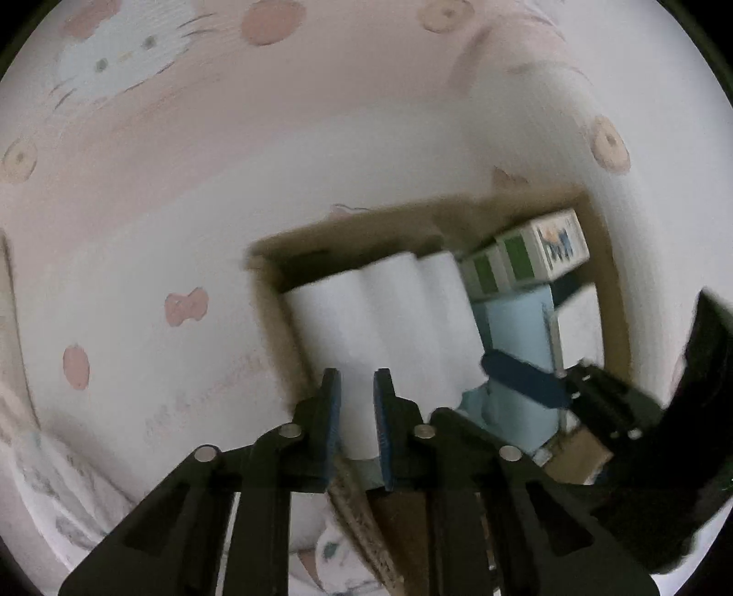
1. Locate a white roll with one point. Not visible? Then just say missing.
394,321
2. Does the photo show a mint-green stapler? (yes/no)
No.
